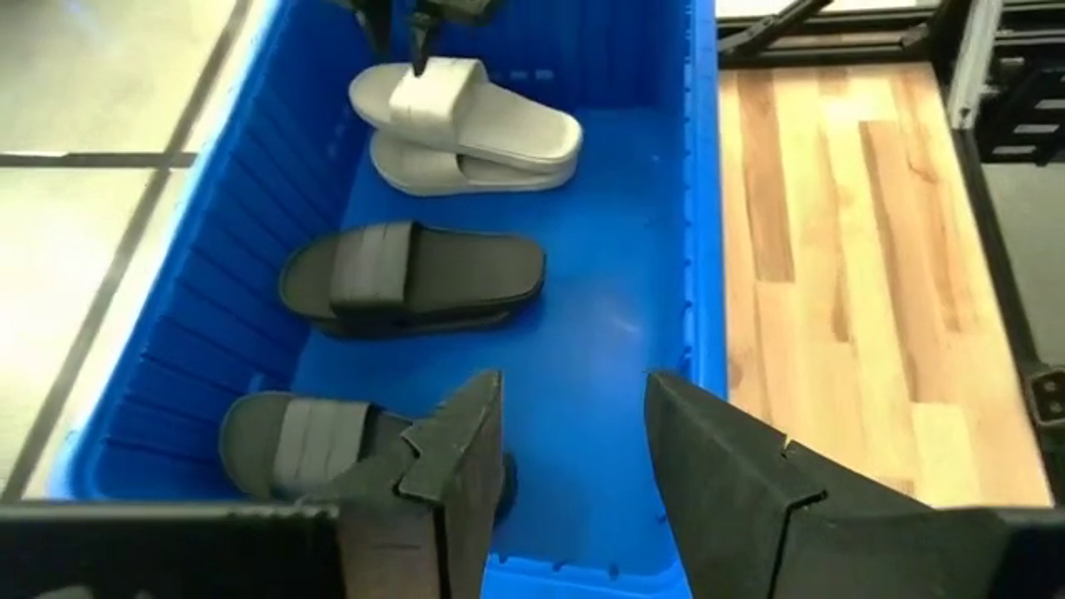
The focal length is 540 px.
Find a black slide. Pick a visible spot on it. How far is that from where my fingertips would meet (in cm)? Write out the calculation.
Where the fingertips would meet: at (585, 398), depth ≈ 11.0 cm
Black slide: at (390, 280), depth ≈ 49.2 cm
Ahead = object depth - fingertip depth = 49.2 - 11.0 = 38.2 cm
Right of the fingertips ≈ -14.3 cm
Down from the fingertips ≈ -4.1 cm
Distance = √(ahead² + right² + down²) = √(38.2² + (-14.3)² + (-4.1)²) = 41.0 cm
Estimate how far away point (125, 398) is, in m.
0.389
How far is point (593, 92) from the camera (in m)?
0.663
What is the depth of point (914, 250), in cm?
54.8
